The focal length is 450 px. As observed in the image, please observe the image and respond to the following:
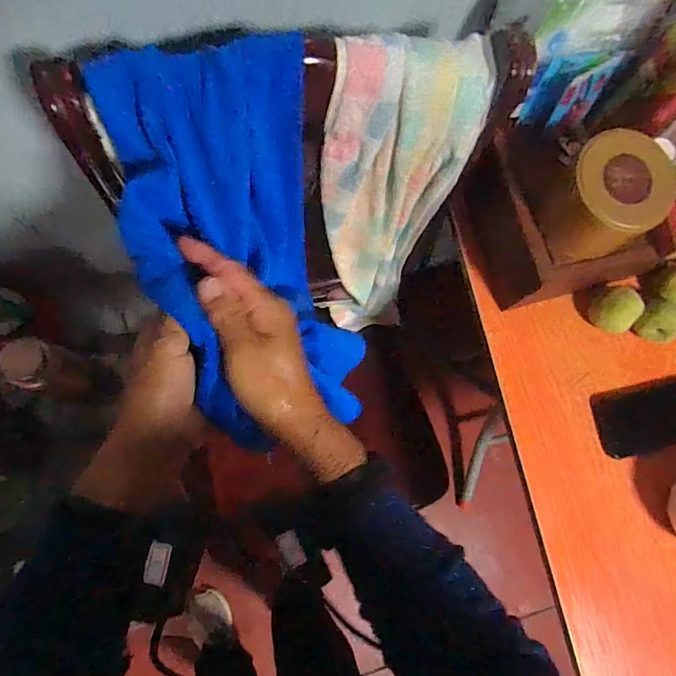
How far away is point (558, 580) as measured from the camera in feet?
1.708

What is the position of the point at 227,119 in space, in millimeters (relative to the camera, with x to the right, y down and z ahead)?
(-83, -163, 363)

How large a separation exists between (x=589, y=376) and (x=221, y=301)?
0.483 m

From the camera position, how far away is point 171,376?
307mm

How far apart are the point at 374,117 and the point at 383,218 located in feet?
0.520

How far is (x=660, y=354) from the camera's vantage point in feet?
1.908

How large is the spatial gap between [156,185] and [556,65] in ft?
1.301

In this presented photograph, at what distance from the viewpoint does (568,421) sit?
1.844 feet

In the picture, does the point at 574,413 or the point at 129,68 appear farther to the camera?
the point at 574,413

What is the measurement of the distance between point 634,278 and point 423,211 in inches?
11.75

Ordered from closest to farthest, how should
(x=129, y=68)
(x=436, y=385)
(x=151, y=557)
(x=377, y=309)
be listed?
(x=151, y=557) < (x=129, y=68) < (x=377, y=309) < (x=436, y=385)

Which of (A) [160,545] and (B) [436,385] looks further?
(B) [436,385]

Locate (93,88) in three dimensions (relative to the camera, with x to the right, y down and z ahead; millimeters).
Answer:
(-174, -176, 344)

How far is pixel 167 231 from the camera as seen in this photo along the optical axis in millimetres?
333

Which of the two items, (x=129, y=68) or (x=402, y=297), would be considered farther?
(x=402, y=297)

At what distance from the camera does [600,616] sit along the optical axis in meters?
0.517

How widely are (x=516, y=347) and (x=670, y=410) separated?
0.214 metres

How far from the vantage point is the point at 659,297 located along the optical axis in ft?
1.838

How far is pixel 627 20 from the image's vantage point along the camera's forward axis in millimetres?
448

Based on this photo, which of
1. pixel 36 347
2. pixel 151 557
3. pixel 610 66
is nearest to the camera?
pixel 151 557

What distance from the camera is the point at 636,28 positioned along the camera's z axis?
17.97 inches

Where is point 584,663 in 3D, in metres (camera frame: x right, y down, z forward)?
(0.293, 0.388, 0.501)

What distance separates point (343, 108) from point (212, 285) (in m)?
0.211
